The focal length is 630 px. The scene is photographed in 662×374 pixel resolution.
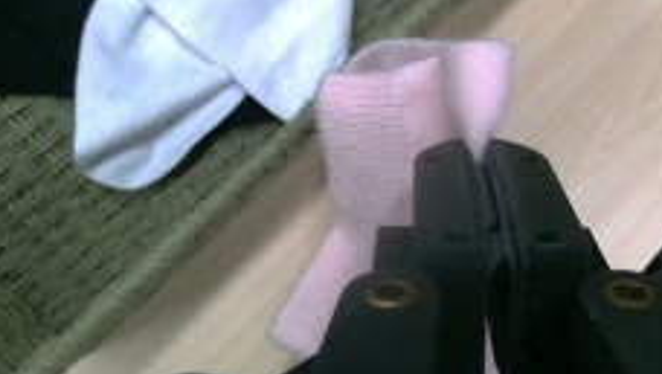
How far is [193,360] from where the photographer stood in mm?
328

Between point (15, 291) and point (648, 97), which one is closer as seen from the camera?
point (15, 291)

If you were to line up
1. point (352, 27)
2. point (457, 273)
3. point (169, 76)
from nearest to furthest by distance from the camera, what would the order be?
point (457, 273), point (169, 76), point (352, 27)

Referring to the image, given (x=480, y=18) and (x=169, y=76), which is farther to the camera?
(x=480, y=18)

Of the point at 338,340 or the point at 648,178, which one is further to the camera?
the point at 648,178

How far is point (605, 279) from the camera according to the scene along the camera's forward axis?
0.07 metres

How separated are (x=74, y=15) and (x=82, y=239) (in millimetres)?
103

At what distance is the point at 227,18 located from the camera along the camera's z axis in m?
0.30

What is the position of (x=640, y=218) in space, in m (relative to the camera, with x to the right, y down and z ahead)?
(0.186, 0.020, 0.360)

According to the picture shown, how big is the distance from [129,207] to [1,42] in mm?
93

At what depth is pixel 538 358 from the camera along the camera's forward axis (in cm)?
8.1

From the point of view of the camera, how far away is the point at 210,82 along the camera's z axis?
300 mm

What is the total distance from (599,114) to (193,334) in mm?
257

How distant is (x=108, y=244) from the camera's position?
316mm

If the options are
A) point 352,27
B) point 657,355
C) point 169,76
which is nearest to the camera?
point 657,355

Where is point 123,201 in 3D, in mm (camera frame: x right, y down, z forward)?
(-98, 6, 318)

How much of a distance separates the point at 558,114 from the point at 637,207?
7.5cm

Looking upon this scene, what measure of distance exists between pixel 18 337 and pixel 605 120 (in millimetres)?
316

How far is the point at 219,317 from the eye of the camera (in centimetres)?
32.9

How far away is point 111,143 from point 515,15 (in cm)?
22.6

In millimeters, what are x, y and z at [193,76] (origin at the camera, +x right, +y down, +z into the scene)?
(-63, -51, 300)

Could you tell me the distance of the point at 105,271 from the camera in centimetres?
31.6

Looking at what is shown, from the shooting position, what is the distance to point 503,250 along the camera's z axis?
83 millimetres
